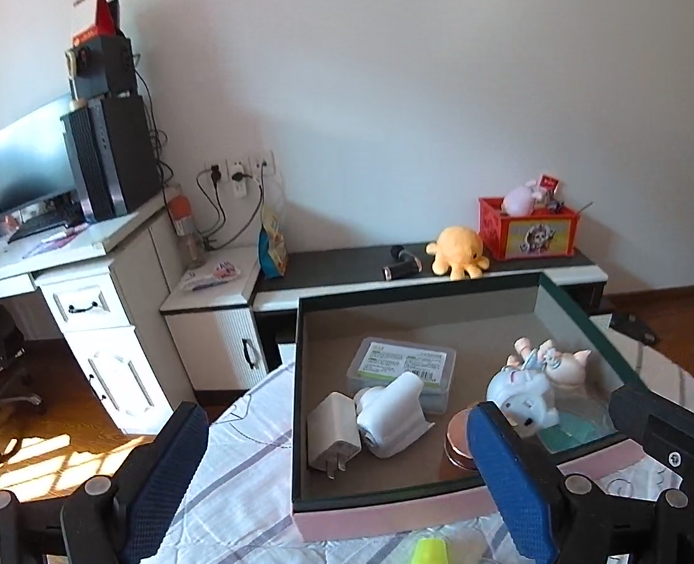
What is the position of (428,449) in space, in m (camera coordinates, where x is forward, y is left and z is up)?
(0.274, -0.065, -0.129)

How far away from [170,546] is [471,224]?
1401 mm

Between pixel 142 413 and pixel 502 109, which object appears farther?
pixel 502 109

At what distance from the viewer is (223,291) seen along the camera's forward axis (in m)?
1.118

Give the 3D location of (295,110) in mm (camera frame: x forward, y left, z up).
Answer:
(1201, 169, 581)

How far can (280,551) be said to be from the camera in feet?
0.686

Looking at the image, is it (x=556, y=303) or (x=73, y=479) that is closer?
(x=556, y=303)

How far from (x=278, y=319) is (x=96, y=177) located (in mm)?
719

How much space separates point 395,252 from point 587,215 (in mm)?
889

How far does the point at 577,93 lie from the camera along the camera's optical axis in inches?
45.78

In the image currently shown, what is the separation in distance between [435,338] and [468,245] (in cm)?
79.8

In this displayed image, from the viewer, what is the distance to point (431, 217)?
1389 mm

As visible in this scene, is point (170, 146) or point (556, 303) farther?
point (170, 146)

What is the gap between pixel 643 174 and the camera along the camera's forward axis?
1.297 metres

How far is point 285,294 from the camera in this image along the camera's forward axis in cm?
116.4

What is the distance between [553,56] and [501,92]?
28.7 cm

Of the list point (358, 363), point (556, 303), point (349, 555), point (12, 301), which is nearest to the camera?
point (349, 555)

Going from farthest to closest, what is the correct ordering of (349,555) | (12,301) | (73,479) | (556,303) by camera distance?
(12,301), (73,479), (556,303), (349,555)

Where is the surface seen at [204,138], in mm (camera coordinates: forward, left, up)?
(1221, 498, 511)

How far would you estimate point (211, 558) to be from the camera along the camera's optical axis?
19.9cm

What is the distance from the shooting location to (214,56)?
109.1 cm

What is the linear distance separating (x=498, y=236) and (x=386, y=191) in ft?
1.388

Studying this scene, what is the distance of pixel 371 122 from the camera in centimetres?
122.9
